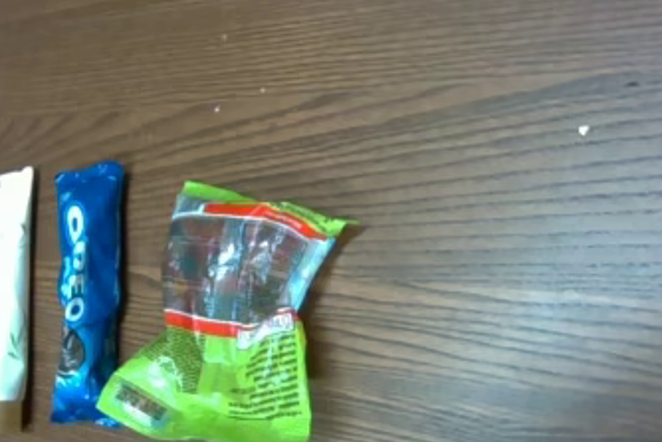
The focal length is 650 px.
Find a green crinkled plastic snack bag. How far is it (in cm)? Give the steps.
Pixel: (213, 383)
Endpoints: (199, 439), (253, 202)
Apparent size = √((253 - 199)² + (439 - 202)²) = 243 px
Real size ≈ 14.9 cm
Depth = focal length × real size / apparent size = 650 × 14.9 / 243 = 39.9 cm
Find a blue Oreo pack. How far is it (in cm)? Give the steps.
Pixel: (90, 187)
Endpoints: (84, 420), (90, 166)
Apparent size = √((90 - 84)² + (420 - 166)²) = 254 px
Real size ≈ 18.5 cm
Depth = focal length × real size / apparent size = 650 × 18.5 / 254 = 47.3 cm
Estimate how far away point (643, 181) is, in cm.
33.6
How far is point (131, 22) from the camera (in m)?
0.501
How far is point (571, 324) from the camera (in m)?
0.346
